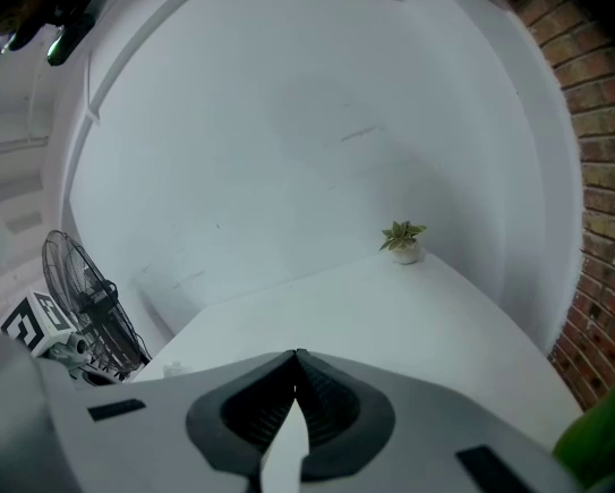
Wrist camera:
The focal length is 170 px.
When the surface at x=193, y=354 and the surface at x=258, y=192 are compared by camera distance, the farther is the surface at x=258, y=192.
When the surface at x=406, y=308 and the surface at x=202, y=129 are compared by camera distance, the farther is the surface at x=202, y=129.
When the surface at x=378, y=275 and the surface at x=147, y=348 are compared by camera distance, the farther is the surface at x=147, y=348.
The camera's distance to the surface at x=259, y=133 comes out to 407 millimetres.
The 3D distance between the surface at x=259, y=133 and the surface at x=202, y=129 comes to 199 millimetres.
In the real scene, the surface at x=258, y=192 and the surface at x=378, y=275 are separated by 368 millimetres, point to point.
